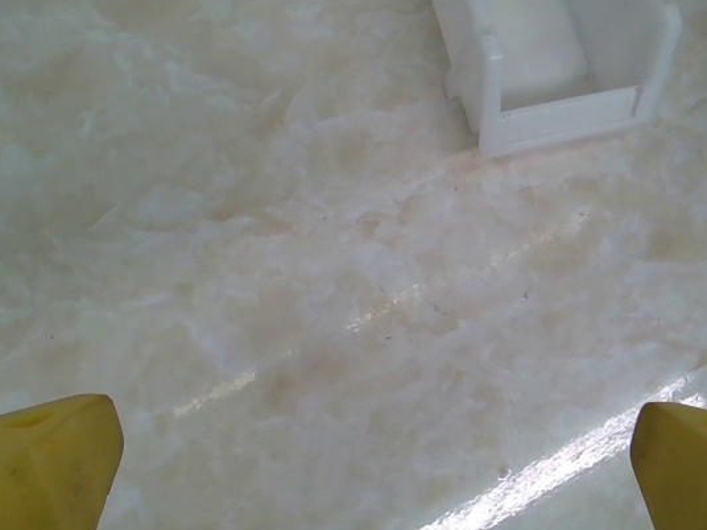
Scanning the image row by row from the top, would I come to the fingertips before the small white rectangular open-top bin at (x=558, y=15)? no
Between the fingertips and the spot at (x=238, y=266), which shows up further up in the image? the spot at (x=238, y=266)
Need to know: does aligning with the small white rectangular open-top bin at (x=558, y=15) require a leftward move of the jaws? no
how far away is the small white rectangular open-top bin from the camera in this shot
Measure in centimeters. 37.7
